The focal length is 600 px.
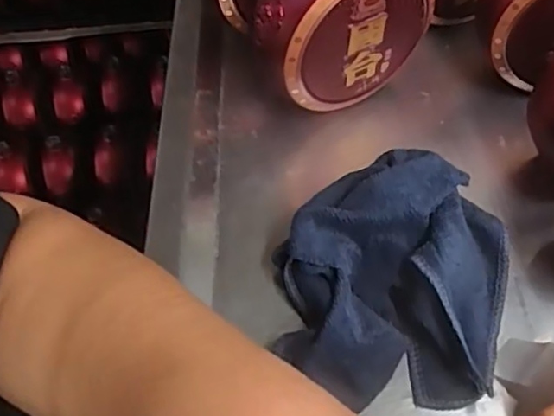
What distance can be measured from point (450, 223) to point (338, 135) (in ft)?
0.517

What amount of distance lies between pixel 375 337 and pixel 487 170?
0.612 feet

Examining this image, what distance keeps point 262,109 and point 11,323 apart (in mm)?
260

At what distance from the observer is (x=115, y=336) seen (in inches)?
9.55

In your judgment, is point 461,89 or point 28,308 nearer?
point 28,308

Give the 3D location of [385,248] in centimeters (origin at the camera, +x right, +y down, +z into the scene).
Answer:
(6.5, 2.4, 35.9)

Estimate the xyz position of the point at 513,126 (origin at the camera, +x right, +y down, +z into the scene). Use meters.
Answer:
(0.193, -0.066, 0.468)

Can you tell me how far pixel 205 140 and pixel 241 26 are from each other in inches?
4.18

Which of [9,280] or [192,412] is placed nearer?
[192,412]

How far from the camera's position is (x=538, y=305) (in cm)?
37.7

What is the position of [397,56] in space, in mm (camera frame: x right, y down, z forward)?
(93, -117, 447)

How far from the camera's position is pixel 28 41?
1190 mm

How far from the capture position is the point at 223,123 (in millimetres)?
467

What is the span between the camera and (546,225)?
410 mm

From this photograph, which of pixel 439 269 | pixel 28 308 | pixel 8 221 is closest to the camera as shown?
pixel 28 308

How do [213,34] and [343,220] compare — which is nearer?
[343,220]

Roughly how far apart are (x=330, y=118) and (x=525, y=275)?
19.3 cm

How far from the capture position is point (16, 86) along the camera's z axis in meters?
1.158

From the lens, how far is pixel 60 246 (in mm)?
285

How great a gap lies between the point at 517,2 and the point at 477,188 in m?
0.143

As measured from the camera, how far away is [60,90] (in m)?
1.114

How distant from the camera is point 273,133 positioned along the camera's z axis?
1.536 ft

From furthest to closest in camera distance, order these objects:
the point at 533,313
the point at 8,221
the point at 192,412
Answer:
1. the point at 533,313
2. the point at 8,221
3. the point at 192,412
